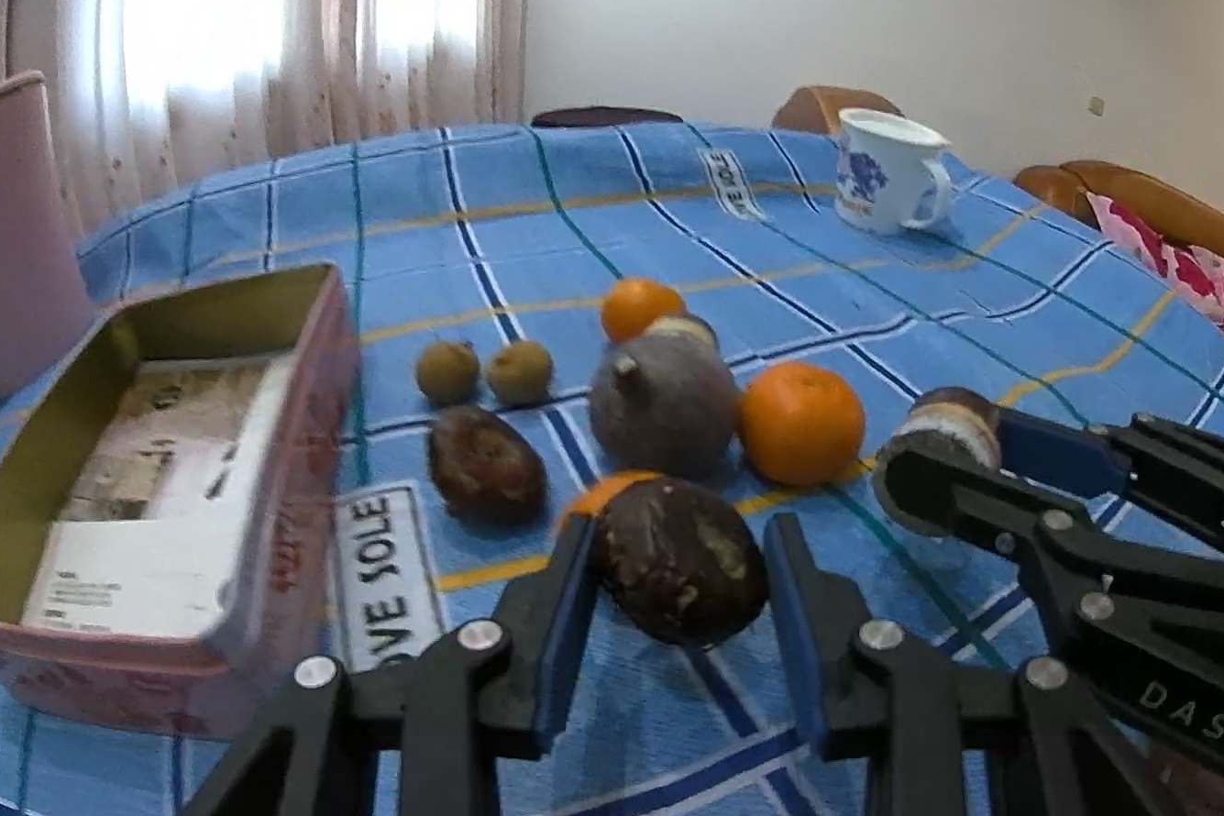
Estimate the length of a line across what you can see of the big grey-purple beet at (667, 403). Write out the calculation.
Actual size ≈ 4.7 cm
Edges: (592, 389), (736, 417)
Size in the image = √((736 − 592)² + (417 − 389)²) = 147 px
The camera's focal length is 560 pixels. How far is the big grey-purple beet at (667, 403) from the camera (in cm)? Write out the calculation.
Distance = focal length × actual size / size in the image = 560 × 4.7 / 147 = 17.9 cm
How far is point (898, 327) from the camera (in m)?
0.30
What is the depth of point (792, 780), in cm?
10.6
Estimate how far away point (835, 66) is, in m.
2.17
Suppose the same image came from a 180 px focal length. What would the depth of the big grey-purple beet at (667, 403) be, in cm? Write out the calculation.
Distance = focal length × actual size / size in the image = 180 × 4.7 / 147 = 5.8 cm
